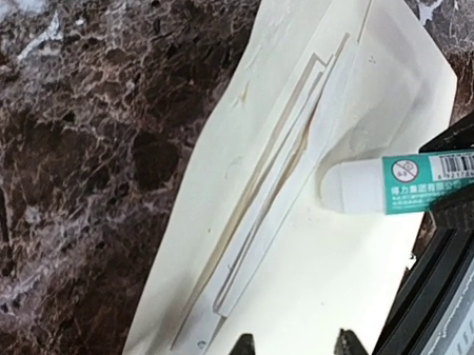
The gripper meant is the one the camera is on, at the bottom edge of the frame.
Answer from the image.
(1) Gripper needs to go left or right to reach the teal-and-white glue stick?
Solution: right
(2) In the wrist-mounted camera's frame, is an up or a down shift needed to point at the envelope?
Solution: up
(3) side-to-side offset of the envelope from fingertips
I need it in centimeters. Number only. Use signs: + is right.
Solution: +2.0
